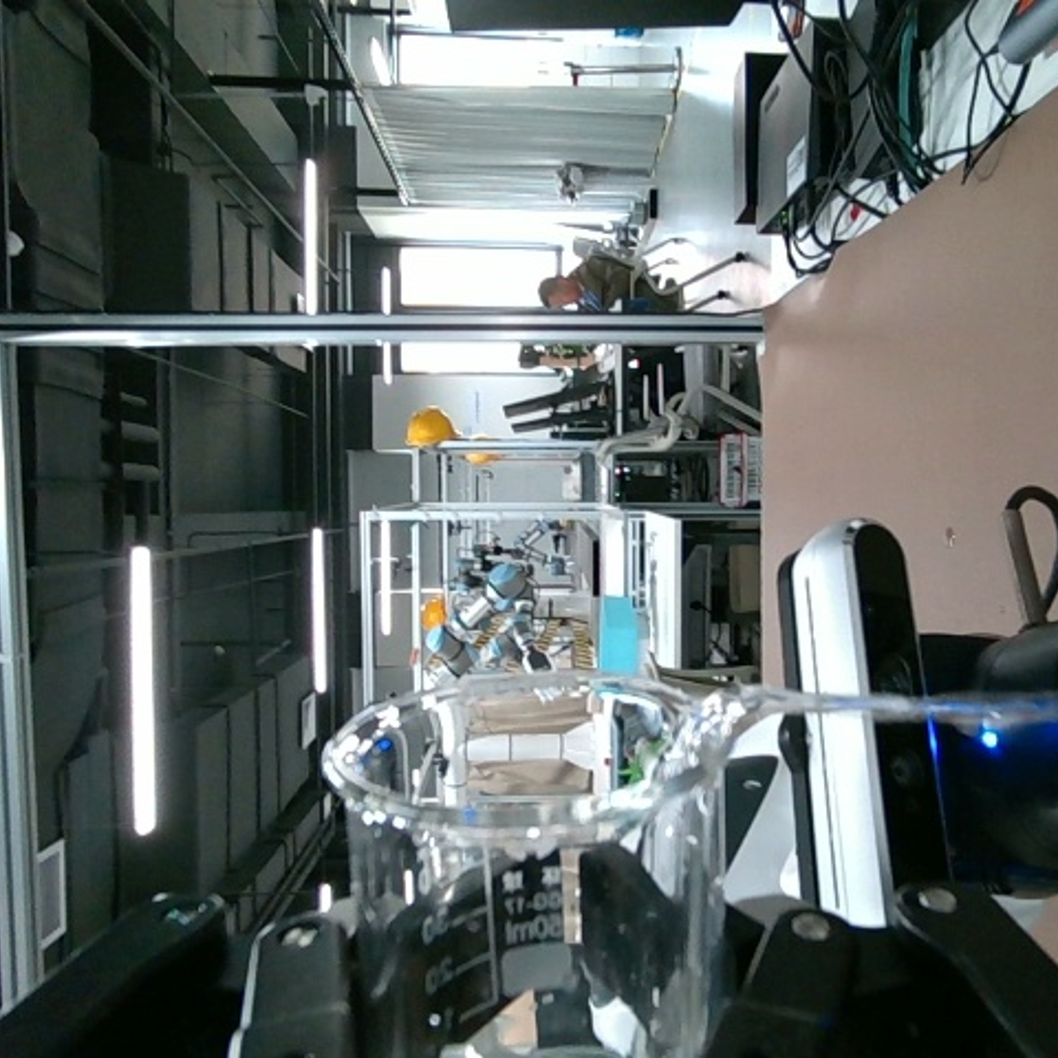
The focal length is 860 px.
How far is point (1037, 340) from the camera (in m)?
0.609
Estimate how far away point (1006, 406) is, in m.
0.650
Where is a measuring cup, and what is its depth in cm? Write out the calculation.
Position in the image: (536, 849)
Edges: (353, 875), (719, 861)
Size in pixels = √((719 − 353)² + (875 − 861)²) = 366 px
Real size ≈ 4.5 cm
Depth = focal length × real size / size in pixels = 860 × 4.5 / 366 = 10.6 cm
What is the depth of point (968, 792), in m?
0.198
